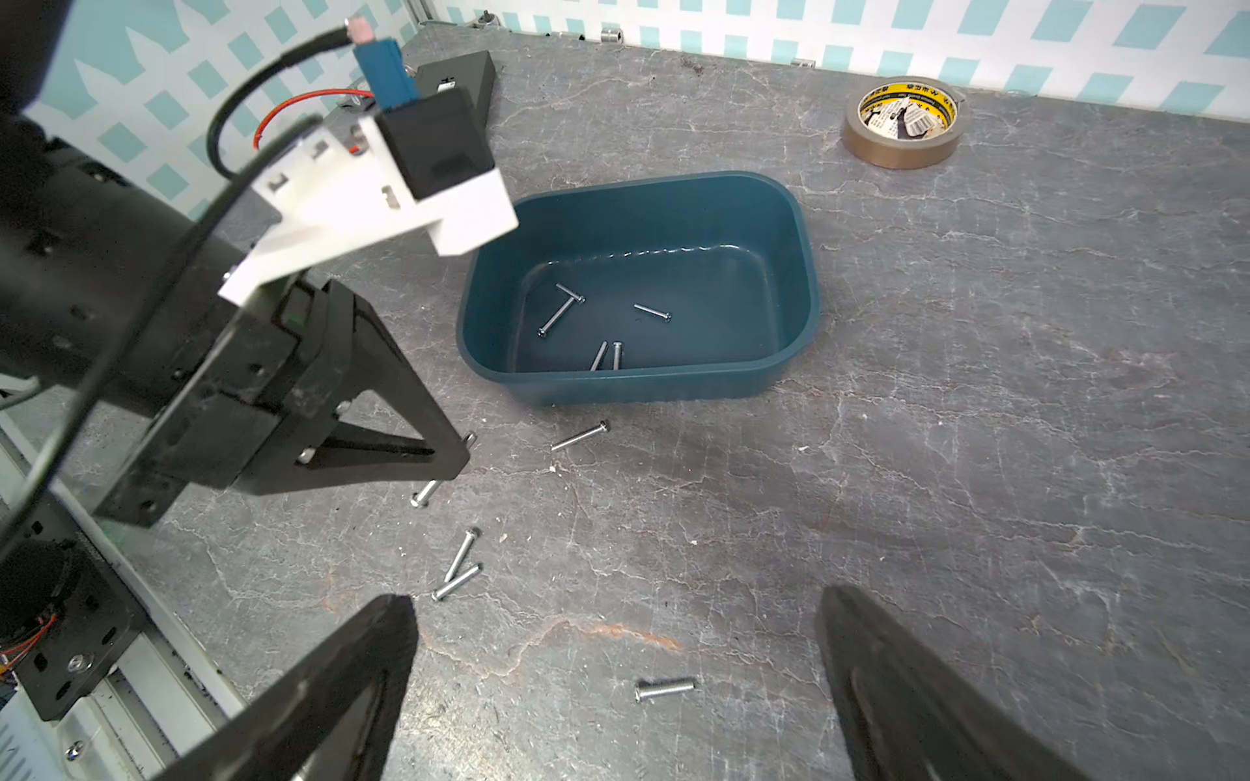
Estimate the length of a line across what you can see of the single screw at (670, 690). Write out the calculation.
Real size ~ 3.4 cm
Edge pixels: (635, 693), (694, 688)
Size in pixels = sqrt((694 - 635)**2 + (693 - 688)**2) = 59 px
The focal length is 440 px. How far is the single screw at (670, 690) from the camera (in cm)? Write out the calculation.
Depth = focal length * real size / size in pixels = 440 * 3.4 / 59 = 25.4 cm
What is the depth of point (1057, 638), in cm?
23.2
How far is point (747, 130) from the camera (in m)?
0.46
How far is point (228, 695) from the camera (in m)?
0.29
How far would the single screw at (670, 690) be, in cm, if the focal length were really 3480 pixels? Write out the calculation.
Depth = focal length * real size / size in pixels = 3480 * 3.4 / 59 = 200.5 cm
